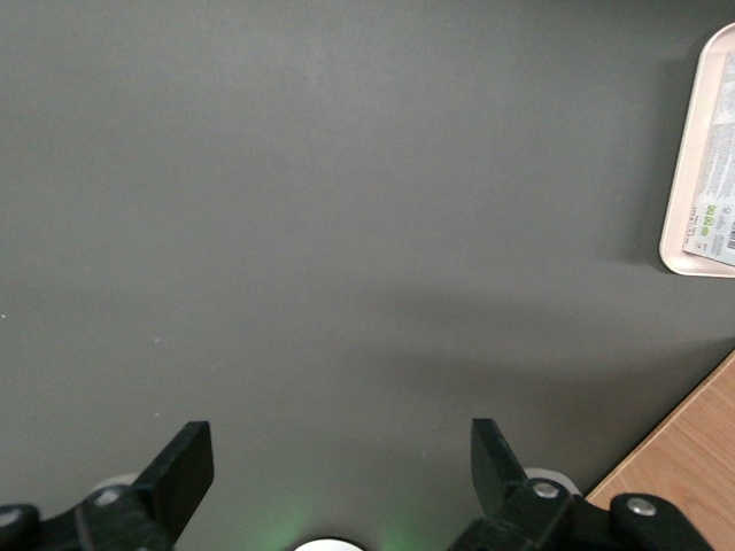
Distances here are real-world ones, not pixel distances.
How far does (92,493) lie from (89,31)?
578 mm

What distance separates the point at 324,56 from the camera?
492 millimetres

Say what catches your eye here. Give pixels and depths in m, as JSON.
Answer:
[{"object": "tray", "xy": [687, 172], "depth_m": 0.492}]

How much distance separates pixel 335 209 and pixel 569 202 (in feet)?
0.892

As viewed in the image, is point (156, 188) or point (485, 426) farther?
point (156, 188)

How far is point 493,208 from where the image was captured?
1.708ft

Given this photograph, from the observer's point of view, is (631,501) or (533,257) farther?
(533,257)

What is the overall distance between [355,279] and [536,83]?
30.2cm

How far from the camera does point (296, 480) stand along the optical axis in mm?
638

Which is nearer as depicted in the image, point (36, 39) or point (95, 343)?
point (36, 39)

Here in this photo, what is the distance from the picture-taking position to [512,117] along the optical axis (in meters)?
0.495

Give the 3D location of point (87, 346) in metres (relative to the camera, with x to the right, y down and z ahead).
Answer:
(-0.386, 0.088, 0.604)

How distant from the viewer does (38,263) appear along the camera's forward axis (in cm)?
57.8

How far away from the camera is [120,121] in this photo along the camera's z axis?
525 millimetres

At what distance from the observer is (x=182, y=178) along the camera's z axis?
537mm

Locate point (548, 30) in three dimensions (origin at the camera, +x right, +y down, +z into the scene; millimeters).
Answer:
(189, -267, 471)

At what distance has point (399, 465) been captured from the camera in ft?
2.030

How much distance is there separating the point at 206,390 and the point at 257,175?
0.993 feet
